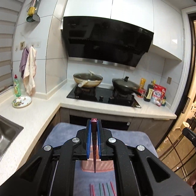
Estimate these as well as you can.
### Depth-wise, which is further back, the pink utensil basket seen at 98,165 or the white counter seen at 36,120?
white counter

### Depth-wise, which is further back, the dark extractor hood seen at 105,45 or the table seen at 131,137?
dark extractor hood

### Depth-wise, which is further back, the black hob seen at 102,98 or pixel 156,68?
pixel 156,68

### Depth-wise, which is further back, pixel 96,33 or pixel 122,89?
pixel 122,89

